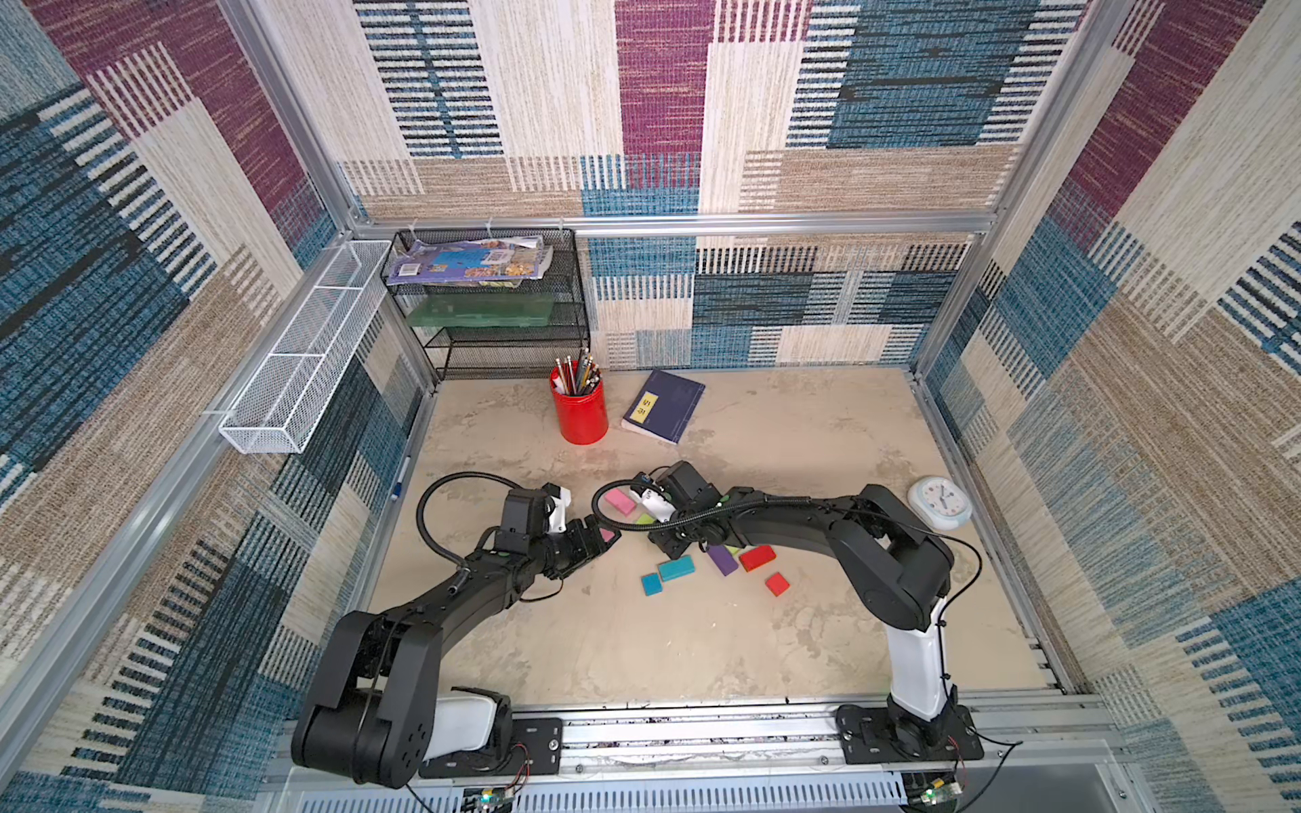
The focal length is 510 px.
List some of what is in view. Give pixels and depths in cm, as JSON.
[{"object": "dark blue notebook", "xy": [663, 405], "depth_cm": 116.1}, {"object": "red ribbed pencil cup", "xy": [583, 418], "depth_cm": 108.1}, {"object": "purple block", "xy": [724, 559], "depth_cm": 92.8}, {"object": "colourful magazine on rack", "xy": [487, 260], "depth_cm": 84.9}, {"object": "black mesh shelf rack", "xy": [473, 309], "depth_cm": 101.2}, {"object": "green folder in rack", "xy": [434, 311], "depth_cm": 101.7}]
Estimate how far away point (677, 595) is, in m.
0.906
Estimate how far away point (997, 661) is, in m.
0.826
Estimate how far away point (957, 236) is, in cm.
101.3
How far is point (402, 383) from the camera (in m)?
1.157
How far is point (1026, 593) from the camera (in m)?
0.940
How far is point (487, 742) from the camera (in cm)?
63.6
